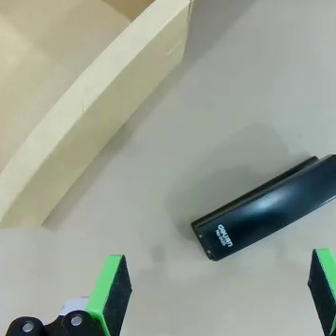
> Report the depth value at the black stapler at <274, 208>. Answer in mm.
219 millimetres.
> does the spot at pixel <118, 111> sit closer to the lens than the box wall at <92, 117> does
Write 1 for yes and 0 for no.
0
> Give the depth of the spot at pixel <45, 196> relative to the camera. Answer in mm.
222 millimetres.
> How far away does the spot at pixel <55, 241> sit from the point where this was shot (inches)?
10.1 inches.
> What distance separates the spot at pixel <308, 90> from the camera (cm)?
27.5 centimetres.
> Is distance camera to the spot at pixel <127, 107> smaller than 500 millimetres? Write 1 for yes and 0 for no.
1
